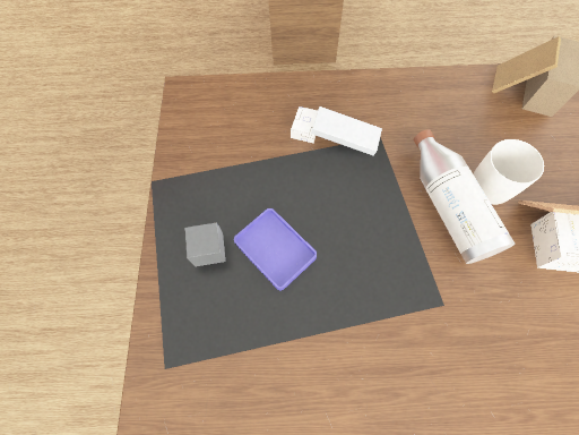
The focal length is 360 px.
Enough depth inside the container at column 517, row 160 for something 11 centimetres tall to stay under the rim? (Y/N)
N

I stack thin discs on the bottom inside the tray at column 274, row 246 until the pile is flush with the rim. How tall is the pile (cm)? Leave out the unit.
1

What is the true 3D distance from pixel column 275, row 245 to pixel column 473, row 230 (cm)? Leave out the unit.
28

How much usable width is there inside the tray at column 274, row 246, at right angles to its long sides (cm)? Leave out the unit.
7

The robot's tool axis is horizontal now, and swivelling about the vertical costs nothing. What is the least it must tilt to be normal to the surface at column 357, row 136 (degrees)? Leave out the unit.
79

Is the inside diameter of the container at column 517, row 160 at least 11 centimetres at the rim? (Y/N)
N

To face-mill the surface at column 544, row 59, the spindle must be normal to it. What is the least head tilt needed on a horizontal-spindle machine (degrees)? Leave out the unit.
36

